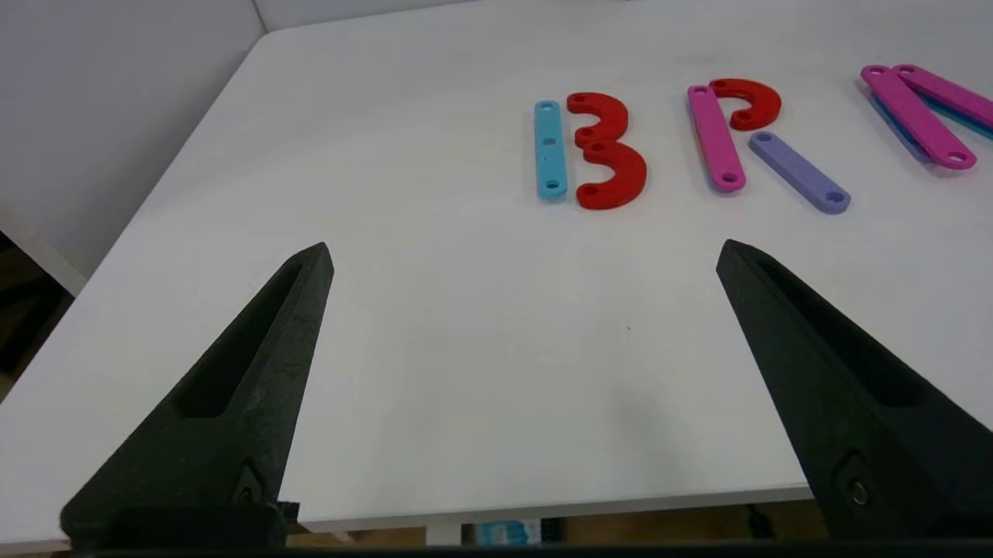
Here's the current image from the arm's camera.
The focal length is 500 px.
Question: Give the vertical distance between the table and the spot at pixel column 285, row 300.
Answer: 15.1 centimeters

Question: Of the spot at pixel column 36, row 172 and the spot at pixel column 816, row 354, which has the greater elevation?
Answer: the spot at pixel column 816, row 354

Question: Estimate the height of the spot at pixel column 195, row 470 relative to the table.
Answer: 16.1 centimeters

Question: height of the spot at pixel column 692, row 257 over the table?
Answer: 0.0 centimeters

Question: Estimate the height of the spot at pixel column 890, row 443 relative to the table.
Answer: 14.6 centimeters

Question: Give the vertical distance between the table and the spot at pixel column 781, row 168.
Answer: 0.0 centimeters

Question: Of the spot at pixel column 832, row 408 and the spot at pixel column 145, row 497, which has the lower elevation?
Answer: the spot at pixel column 832, row 408

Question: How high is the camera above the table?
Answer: 22.0 centimeters

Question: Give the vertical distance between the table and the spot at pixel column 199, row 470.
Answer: 16.0 centimeters

